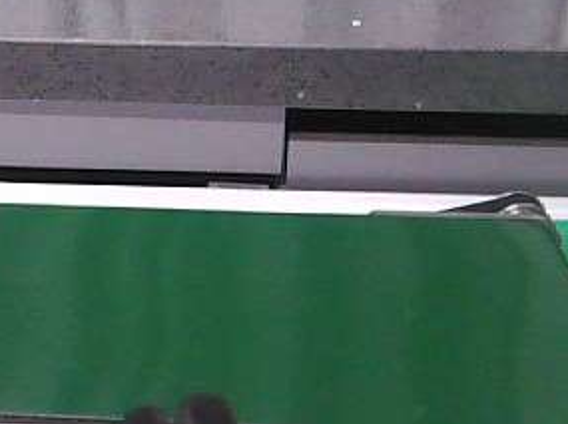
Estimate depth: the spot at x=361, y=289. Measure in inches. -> 14.7
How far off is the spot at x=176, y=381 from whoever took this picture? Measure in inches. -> 12.4
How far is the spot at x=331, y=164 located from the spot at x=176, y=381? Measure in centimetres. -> 32.5
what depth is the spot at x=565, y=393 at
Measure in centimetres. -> 32.2
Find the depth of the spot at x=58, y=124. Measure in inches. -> 23.8
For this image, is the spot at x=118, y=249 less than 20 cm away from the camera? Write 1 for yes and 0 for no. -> 0
